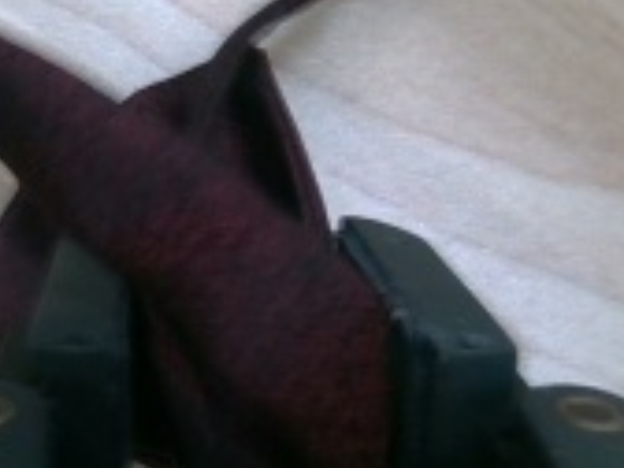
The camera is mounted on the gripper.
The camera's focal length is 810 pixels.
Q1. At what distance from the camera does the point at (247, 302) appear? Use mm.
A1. 86

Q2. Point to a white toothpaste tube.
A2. Not in the image.

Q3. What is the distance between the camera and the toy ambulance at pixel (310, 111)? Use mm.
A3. Not in this picture.

